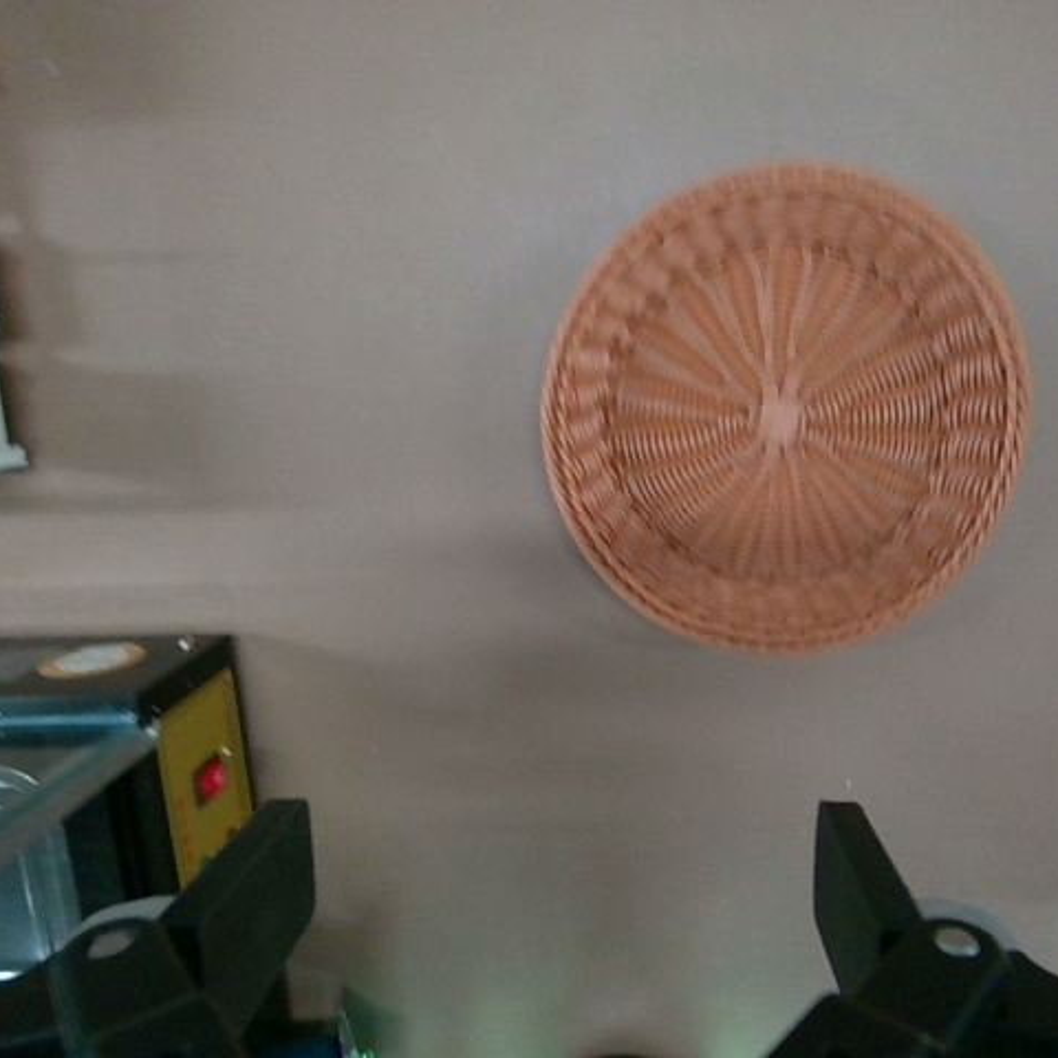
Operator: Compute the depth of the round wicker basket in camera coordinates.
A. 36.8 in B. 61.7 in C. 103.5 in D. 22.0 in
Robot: D
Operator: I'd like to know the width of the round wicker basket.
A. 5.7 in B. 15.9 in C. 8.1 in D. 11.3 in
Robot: D
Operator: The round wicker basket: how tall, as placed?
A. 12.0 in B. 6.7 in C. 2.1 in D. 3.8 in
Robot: C
